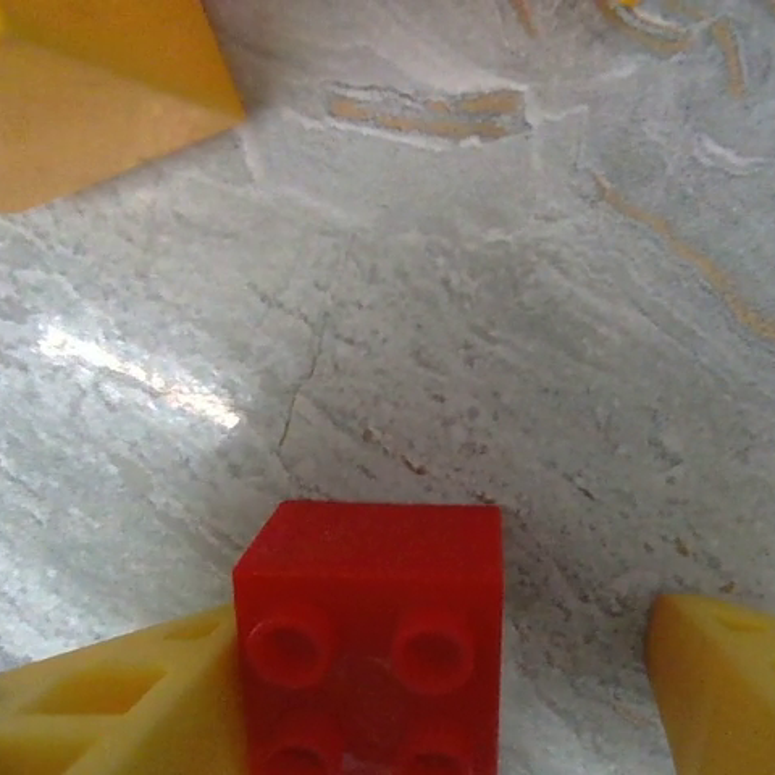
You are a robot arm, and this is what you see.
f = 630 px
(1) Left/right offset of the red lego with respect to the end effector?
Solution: Left: 1.2 centimeters.
